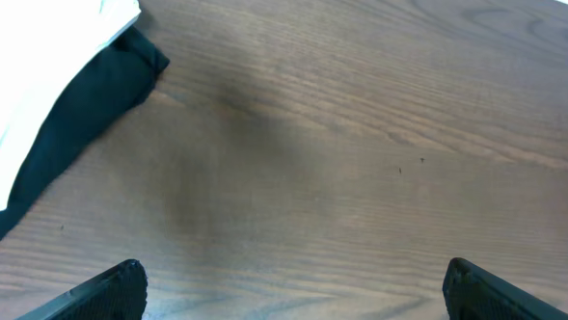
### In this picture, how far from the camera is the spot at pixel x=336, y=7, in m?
About 0.430 m.

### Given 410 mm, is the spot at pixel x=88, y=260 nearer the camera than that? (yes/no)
Yes.

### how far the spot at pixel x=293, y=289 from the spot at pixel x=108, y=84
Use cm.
About 24.9 cm.

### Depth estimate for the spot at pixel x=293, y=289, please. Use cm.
About 30.5 cm.

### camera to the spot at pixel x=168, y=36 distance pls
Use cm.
About 35.1 cm.

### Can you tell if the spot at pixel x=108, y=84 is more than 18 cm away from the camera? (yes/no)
Yes.

